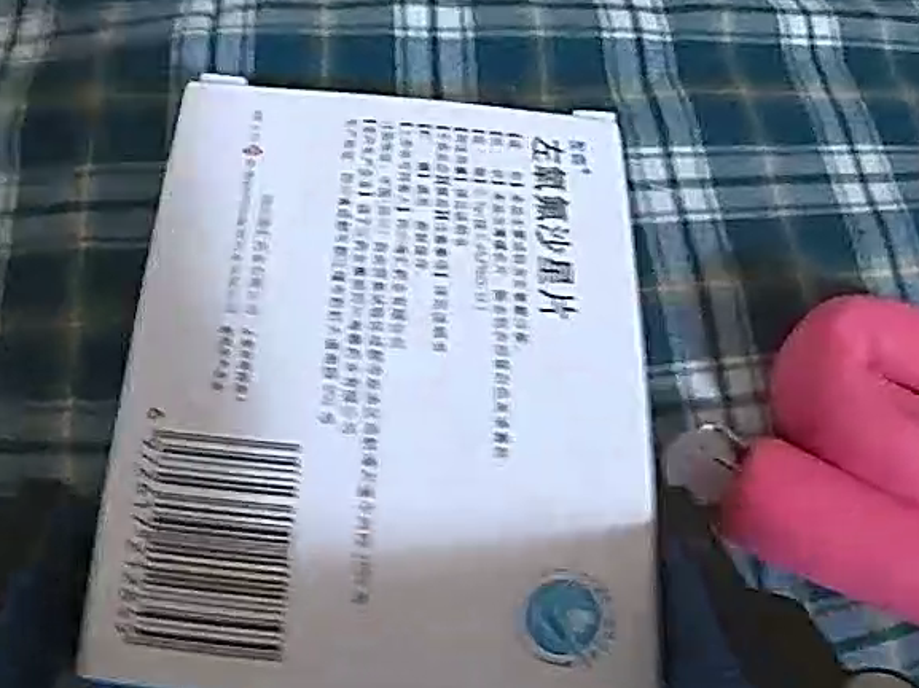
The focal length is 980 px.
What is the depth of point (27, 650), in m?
0.088
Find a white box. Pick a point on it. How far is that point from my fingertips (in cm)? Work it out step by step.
Where the fingertips would meet: at (352, 493), depth ≈ 13.1 cm
White box: at (371, 636), depth ≈ 9.7 cm
Forward = object depth - fingertip depth = 9.7 - 13.1 = -3.4 cm
Right of the fingertips ≈ 0.2 cm
Down from the fingertips ≈ 0.7 cm
Distance = √(forward² + right² + down²) = √((-3.4)² + 0.2² + 0.7²) = 3.5 cm
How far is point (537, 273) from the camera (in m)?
0.123
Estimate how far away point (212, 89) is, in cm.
13.8
